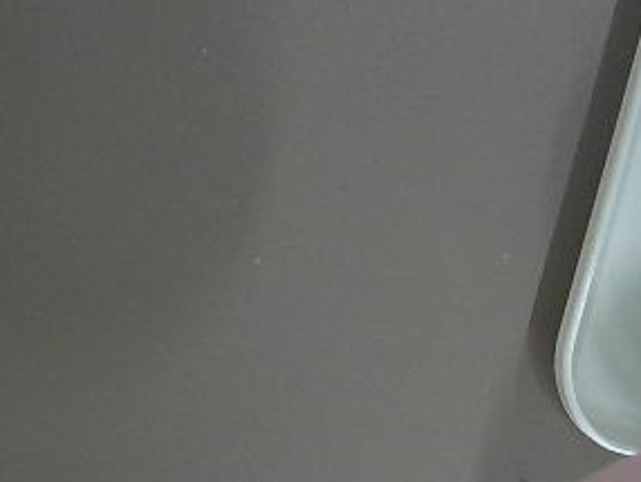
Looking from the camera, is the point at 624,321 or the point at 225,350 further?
the point at 624,321

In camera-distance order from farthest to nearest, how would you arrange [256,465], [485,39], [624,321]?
[624,321], [485,39], [256,465]

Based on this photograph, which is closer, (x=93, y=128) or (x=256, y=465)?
(x=93, y=128)

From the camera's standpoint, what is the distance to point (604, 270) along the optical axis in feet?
1.207

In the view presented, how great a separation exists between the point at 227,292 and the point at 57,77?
8.0 cm

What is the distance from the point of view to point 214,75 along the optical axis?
315 millimetres

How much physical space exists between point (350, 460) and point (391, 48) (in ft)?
0.437

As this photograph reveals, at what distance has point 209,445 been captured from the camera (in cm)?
31.9

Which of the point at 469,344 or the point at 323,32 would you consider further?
the point at 469,344

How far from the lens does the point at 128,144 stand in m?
0.307

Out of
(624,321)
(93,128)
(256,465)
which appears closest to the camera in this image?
(93,128)

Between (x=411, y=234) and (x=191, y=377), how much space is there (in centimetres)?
8.6

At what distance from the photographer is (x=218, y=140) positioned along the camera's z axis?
1.038 feet

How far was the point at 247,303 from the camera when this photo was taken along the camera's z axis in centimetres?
32.2

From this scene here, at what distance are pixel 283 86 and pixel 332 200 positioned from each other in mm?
39

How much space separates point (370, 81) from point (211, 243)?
73 millimetres

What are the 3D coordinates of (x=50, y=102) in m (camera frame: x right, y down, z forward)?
(-0.076, -0.039, 0.298)

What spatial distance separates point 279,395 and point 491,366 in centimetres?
7.7

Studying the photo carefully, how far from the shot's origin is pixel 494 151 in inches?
13.82

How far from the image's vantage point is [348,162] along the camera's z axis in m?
0.332

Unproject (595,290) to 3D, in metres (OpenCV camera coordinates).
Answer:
(0.096, 0.017, 0.367)

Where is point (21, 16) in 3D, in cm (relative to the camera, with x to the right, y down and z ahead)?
(-8.3, -6.2, 29.4)

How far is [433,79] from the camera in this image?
0.342m
